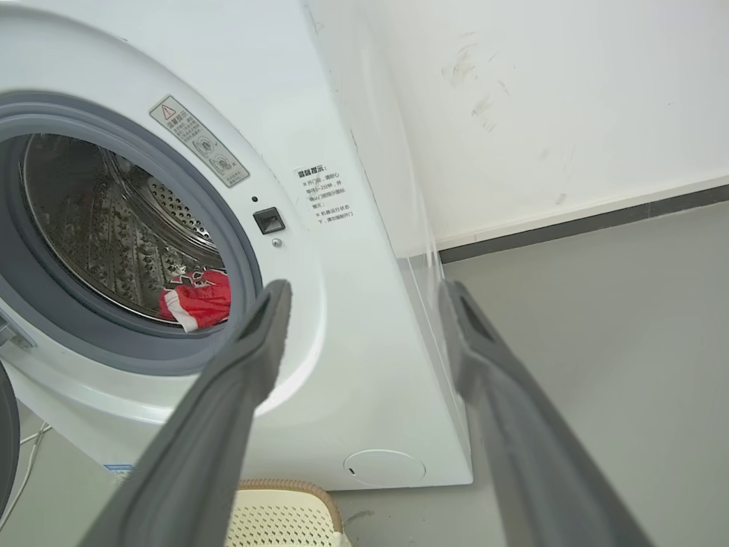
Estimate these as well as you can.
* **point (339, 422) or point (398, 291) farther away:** point (339, 422)
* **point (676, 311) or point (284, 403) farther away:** point (676, 311)
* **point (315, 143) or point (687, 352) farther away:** point (687, 352)
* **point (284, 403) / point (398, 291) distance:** 22.6 cm
